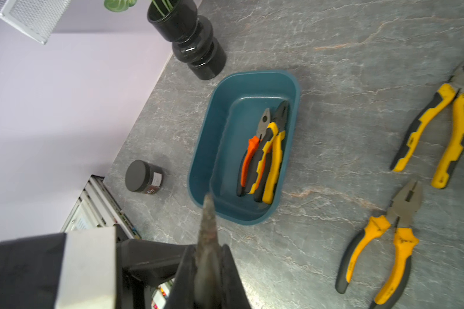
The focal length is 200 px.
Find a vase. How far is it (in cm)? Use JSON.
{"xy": [186, 29], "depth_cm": 38.5}
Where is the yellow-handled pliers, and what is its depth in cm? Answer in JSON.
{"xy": [406, 202], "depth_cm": 24.3}
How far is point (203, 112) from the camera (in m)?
0.478
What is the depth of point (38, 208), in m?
0.578
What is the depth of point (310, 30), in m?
0.398
